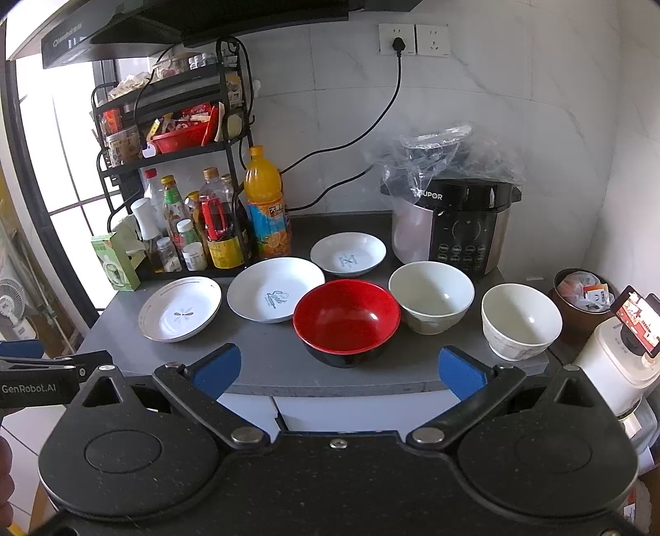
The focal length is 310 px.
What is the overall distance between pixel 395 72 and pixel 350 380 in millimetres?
683

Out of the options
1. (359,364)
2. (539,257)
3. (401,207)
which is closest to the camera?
(359,364)

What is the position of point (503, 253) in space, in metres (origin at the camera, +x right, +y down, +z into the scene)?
(0.555, -0.069, 0.921)

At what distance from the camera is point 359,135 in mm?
722

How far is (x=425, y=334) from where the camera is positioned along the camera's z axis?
20.94 inches

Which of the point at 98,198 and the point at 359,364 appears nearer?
the point at 359,364

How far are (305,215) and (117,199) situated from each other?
2.224ft

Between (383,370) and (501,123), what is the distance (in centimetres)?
69.6

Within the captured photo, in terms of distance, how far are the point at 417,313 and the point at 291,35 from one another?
68.2 centimetres

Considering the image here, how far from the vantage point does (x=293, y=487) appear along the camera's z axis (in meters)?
0.043

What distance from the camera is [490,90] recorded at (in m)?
0.621

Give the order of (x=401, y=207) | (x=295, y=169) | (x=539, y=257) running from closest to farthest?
(x=401, y=207), (x=295, y=169), (x=539, y=257)

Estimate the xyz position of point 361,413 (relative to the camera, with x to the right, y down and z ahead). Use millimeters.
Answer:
(44, 257, 527)

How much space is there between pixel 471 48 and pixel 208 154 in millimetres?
754

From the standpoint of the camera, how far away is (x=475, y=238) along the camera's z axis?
53.9 cm

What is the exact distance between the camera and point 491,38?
53.5cm

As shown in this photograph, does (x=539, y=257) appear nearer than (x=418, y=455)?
No

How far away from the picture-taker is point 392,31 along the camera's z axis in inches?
21.74

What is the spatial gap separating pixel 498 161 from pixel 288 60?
20.92 inches

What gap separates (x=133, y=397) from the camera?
0.199 ft

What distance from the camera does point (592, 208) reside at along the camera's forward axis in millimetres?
787

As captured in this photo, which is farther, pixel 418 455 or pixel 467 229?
pixel 467 229

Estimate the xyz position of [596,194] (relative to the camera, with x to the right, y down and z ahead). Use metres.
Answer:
(0.895, -0.273, 0.754)
